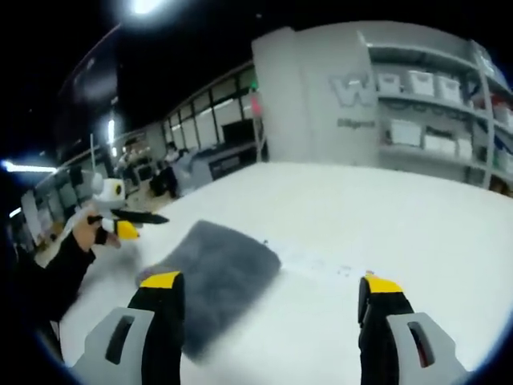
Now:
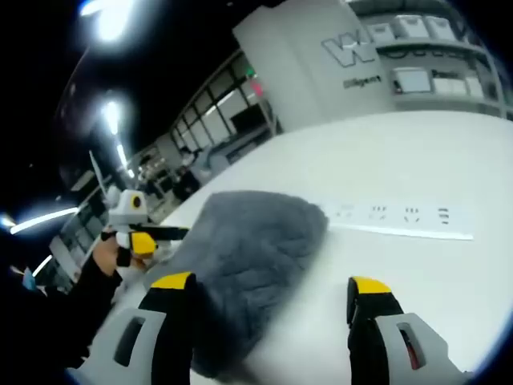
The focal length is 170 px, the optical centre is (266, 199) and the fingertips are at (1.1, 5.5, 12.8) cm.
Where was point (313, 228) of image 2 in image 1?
[270, 269]
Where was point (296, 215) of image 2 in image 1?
[261, 257]
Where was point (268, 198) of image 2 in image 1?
[243, 239]
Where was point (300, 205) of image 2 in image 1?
[265, 251]
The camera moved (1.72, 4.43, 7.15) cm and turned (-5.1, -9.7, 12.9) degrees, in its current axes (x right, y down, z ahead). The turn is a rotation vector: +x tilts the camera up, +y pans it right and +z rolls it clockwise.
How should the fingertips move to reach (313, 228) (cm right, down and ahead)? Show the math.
Same point in image 1: (270, 269)
Lens distortion: too large to triangulate
Estimated depth ≈ 17.5 cm
Right of the camera ≈ 5.0 cm
Down from the camera ≈ 3.0 cm
From the fingertips = (right, down, depth) - fingertips = (5.0, 3.0, 17.5) - (1.1, 5.5, 12.8) = (3.9, -2.5, 4.7) cm
If I closed now, would that point be between the fingertips? no
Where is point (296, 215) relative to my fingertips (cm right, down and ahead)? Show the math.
Same point in image 1: (261, 257)
Lens distortion: too large to triangulate
Estimated depth ≈ 18.0 cm
Right of the camera = (x - centre x) × depth / focal length = (296 - 266) × 18.0 / 170 = 3.2 cm
Down from the camera = (y - centre y) × depth / focal length = (215 - 199) × 18.0 / 170 = 1.7 cm
From the fingertips = (right, down, depth) - fingertips = (3.2, 1.7, 18.0) - (1.1, 5.5, 12.8) = (2.1, -3.8, 5.2) cm
If I closed now, would that point be between the fingertips? no
